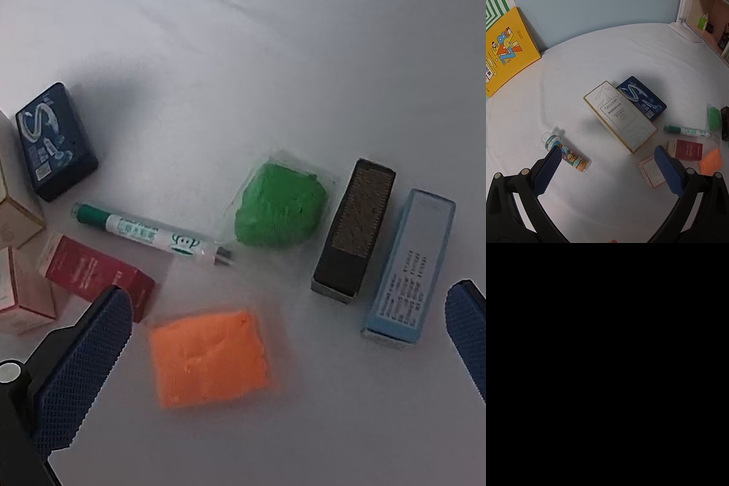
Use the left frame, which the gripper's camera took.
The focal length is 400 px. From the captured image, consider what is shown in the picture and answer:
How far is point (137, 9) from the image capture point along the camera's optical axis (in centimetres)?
32.2

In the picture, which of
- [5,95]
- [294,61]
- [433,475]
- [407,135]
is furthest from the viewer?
[5,95]

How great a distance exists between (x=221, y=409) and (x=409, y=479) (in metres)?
0.113

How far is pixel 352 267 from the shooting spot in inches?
7.70

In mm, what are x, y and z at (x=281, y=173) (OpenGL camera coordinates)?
(23, 41, -229)

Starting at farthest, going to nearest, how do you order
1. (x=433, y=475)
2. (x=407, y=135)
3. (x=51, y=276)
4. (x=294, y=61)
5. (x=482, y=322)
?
1. (x=294, y=61)
2. (x=407, y=135)
3. (x=51, y=276)
4. (x=433, y=475)
5. (x=482, y=322)

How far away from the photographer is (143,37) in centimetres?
30.6

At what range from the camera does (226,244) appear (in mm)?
236

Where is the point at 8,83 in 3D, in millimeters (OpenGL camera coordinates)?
(-239, 144, -319)

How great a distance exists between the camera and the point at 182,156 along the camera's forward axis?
0.854 feet

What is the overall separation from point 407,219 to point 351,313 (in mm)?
61

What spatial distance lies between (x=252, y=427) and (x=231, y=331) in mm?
56

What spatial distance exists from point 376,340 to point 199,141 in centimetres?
17.0

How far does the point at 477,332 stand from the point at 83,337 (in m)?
0.095

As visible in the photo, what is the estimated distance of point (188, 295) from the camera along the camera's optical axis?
0.230 m

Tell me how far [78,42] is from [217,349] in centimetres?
30.5

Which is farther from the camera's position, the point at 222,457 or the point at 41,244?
the point at 41,244

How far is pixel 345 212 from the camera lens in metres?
0.206

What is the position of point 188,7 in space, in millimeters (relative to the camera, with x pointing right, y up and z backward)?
(-55, 211, -312)

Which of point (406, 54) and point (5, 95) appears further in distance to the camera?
point (5, 95)

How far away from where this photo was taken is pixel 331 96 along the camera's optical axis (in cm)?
25.9

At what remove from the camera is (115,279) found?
0.692 ft

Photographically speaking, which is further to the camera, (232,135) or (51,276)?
(232,135)
